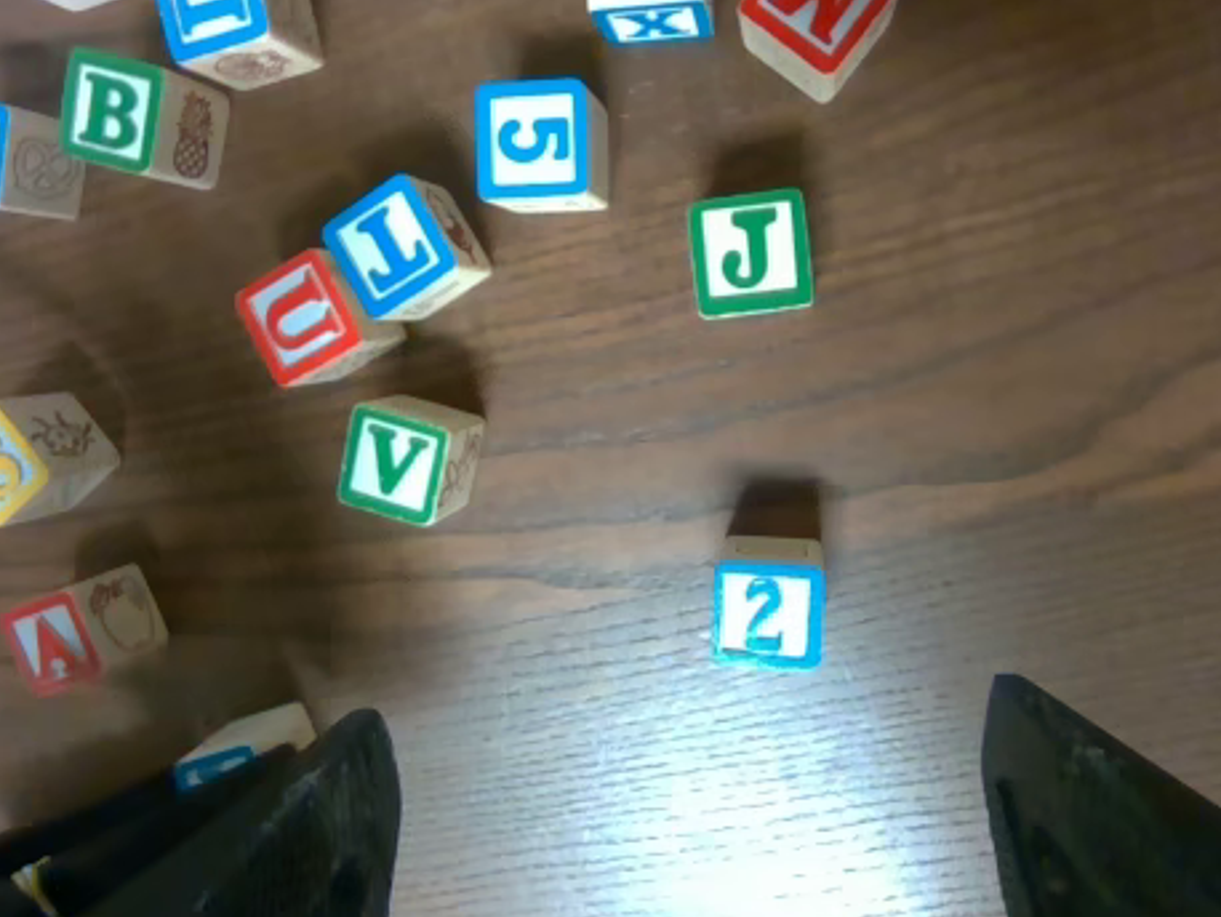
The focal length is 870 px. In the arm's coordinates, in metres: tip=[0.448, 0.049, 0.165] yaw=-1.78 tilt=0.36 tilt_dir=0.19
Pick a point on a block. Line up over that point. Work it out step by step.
Block: at (27, 457)
Spot straight below the gripper: (748, 510)
Error right in the image ≈ -0.218 m
Error up in the image ≈ 0.015 m
Image right, in the arm's axes = (cos(yaw), sin(yaw)) = (cos(-1.78), sin(-1.78)) = (-0.208, -0.978)
Image up, in the arm's axes = (-sin(yaw), cos(yaw)) = (0.978, -0.208)
Move = error right * image right + error up * image up = -0.218 * (-0.208, -0.978) + 0.015 * (0.978, -0.208) = (0.060, 0.210) m
Target = tip + move = (0.448, 0.049) + (0.060, 0.210) = (0.508, 0.259) m
Length of the move = sqrt(0.060^2 + 0.210^2) = 0.218 m
Lined up to begin with (within 0.02 m)? 0.218 >= 0.02, so no
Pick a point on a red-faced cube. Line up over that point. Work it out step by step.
Red-faced cube: at (318, 337)
Spot straight below the gripper: (748, 510)
Error right in the image ≈ -0.119 m
Error up in the image ≈ 0.051 m
Image right, in the arm's axes = (cos(yaw), sin(yaw)) = (cos(-1.78), sin(-1.78)) = (-0.208, -0.978)
Image up, in the arm's axes = (-sin(yaw), cos(yaw)) = (0.978, -0.208)
Move = error right * image right + error up * image up = -0.119 * (-0.208, -0.978) + 0.051 * (0.978, -0.208) = (0.075, 0.106) m
Target = tip + move = (0.448, 0.049) + (0.075, 0.106) = (0.523, 0.155) m
Length of the move = sqrt(0.075^2 + 0.106^2) = 0.130 m
Lined up to begin with (within 0.02 m)? 0.130 >= 0.02, so no
